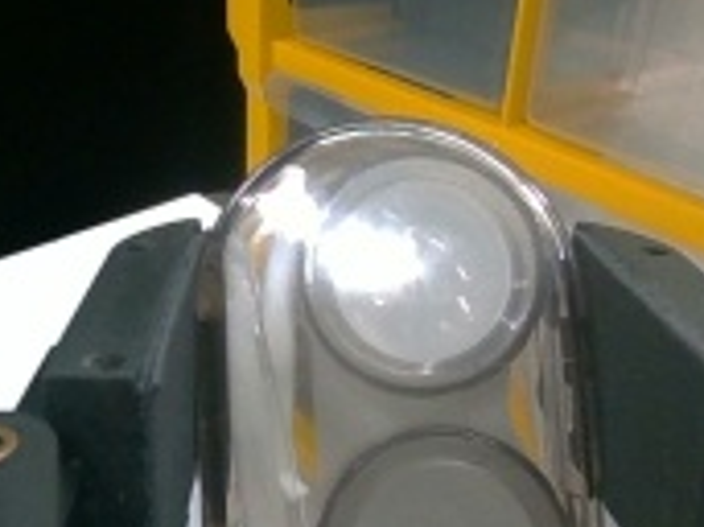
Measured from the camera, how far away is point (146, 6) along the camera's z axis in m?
1.363

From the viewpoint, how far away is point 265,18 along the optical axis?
361 millimetres

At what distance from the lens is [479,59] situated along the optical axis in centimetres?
29.7

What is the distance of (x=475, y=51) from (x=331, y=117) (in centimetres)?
7.1

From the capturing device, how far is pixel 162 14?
1390 mm

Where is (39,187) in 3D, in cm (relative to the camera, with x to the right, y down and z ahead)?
(-48.6, -11.8, 136.4)

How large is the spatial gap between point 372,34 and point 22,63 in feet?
3.482

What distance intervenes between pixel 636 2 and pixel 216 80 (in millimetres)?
1333

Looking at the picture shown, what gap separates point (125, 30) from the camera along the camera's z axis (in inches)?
53.44

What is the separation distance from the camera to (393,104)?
32.6 cm

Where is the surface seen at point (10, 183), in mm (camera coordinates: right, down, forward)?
(-517, -122, 1326)

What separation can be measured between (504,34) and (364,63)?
0.072 m

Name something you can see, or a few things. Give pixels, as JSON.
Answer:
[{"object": "clear oval plastic case", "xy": [405, 446]}]

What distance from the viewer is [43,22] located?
1253 mm

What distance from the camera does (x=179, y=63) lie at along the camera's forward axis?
1.454 meters
